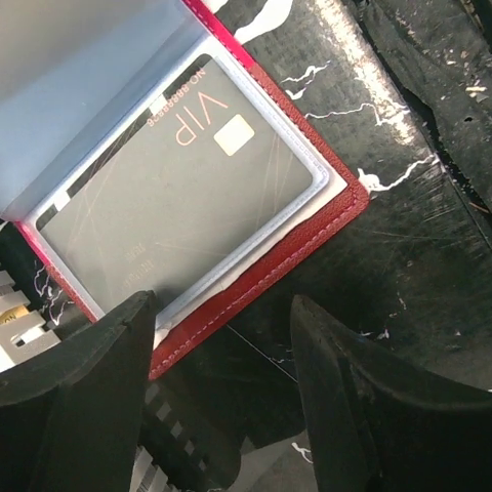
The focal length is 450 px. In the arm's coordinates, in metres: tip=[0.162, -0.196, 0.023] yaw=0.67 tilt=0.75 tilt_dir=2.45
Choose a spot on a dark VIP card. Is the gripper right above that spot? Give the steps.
Dark VIP card: at (198, 174)
Going straight down, the gripper lands at: (222, 300)
Offset right in the picture: about -0.007 m
Offset up in the picture: about 0.043 m
Picture right, in the arm's axes = (cos(yaw), sin(yaw)) = (cos(0.67), sin(0.67)) = (0.784, 0.621)
Picture up, in the arm's axes = (-sin(yaw), cos(yaw)) = (-0.621, 0.784)
Move = offset right * picture right + offset up * picture up = -0.007 * (0.784, 0.621) + 0.043 * (-0.621, 0.784) = (-0.032, 0.029) m
Target = tip + move = (0.162, -0.196) + (-0.032, 0.029) = (0.130, -0.167) m
Distance to move = sqrt((-0.032)^2 + 0.029^2) = 0.043 m
Lined up (within 0.02 m)? 0.043 >= 0.02, so no
